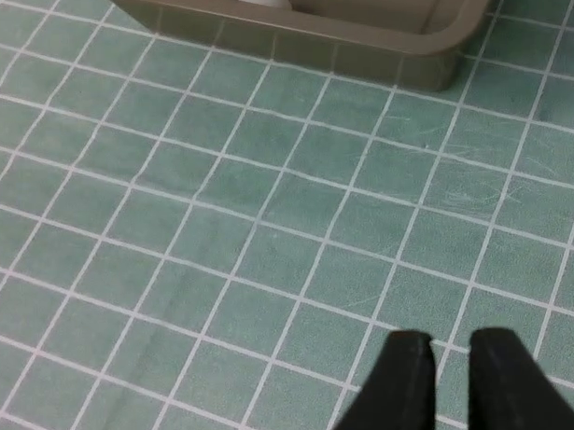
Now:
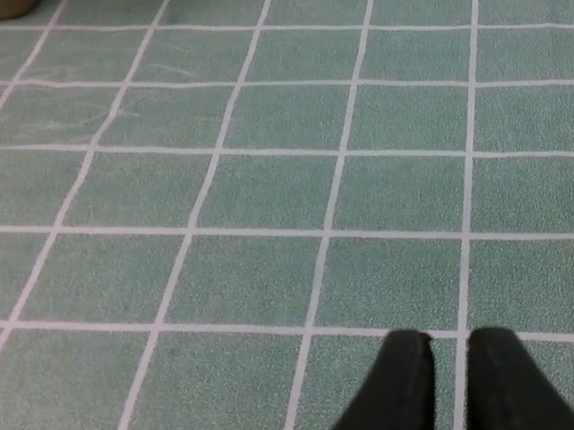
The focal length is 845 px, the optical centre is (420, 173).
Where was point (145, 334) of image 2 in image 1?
hidden
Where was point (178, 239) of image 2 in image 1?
[543, 311]
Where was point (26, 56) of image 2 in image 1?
[446, 130]
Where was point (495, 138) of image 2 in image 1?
out of view
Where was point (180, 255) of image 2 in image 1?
[544, 323]
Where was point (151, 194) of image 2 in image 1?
[527, 272]
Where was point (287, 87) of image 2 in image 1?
out of view
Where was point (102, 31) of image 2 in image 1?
[495, 117]
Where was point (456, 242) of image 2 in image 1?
out of view
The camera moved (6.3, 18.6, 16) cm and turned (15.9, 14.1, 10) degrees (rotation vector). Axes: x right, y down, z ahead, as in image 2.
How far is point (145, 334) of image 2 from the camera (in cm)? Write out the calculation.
Same point in image 1: hidden, so can't triangulate
Estimated depth: about 26.9 cm
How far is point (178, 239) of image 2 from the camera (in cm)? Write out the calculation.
Same point in image 1: (543, 311)
Lens distortion: small
Corrected for the turn = (543, 311) rotated by (-15.9, -14.1, -10) degrees = (381, 560)
Disparity in y = 560 - 239 = 321 px
Pixels from centre = 560 - 173 = 387 px
Depth = (focal length * move down - pixels from centre * move ahead) / disparity = (845 * 18.6 - 387 * 16) / 321 = (15717 - 6192) / 321 = 9525 / 321 = 29.7 cm
